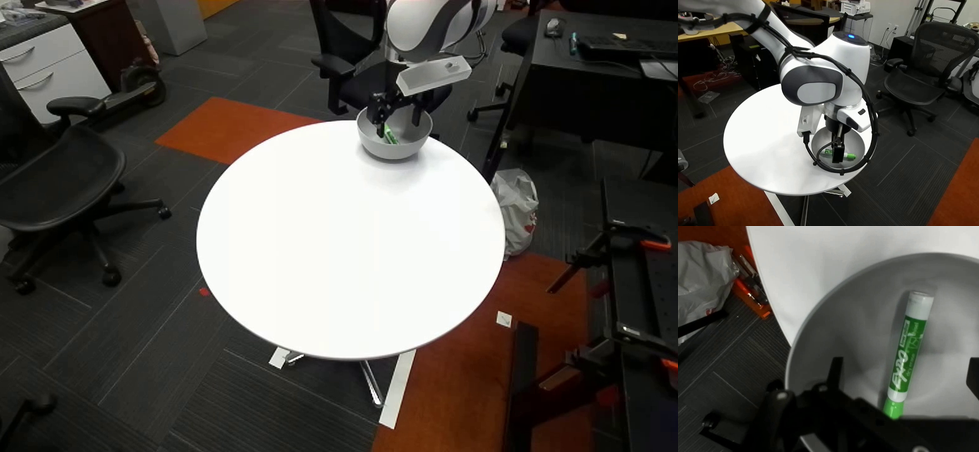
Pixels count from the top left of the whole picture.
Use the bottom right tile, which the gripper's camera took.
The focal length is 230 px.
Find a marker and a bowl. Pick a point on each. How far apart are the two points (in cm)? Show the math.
Marker: at (908, 354), depth: about 17.8 cm
Bowl: at (854, 329), depth: about 18.0 cm
Offset in the image plane: about 4.6 cm
Depth offset = 18.0 - 17.8 = 0.2 cm
Distance = sqrt(offset in the image plane^2 + depth offset^2) = sqrt(4.6^2 + 0.2^2) = 4.6 cm
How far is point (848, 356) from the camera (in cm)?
19.1
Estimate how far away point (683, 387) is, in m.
1.080
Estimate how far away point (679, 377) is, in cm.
106.3
